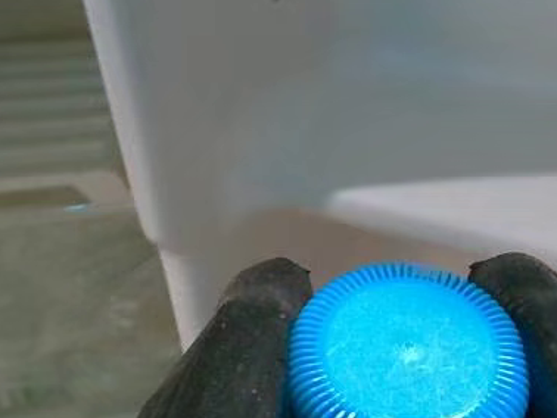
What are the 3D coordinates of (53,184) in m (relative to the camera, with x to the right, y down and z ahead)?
(-0.135, -0.014, 0.374)

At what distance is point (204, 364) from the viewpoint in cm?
6.7

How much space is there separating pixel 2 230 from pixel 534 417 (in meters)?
0.389

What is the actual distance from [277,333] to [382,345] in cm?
1.3

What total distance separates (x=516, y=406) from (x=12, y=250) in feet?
1.311

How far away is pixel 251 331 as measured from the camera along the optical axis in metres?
0.071

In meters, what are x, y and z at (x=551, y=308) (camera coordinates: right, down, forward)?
(0.034, 0.012, 0.070)

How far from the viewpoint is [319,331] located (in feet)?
0.237

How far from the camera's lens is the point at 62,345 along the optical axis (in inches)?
18.64

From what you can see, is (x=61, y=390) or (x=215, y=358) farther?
(x=61, y=390)

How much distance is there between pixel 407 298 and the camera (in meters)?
0.076

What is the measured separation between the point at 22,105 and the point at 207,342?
39.8 cm

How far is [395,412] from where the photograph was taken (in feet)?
0.211

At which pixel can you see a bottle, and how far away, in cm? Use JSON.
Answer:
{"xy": [407, 387], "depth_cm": 6.7}

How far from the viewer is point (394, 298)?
0.076 meters

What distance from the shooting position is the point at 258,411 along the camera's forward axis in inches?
2.40
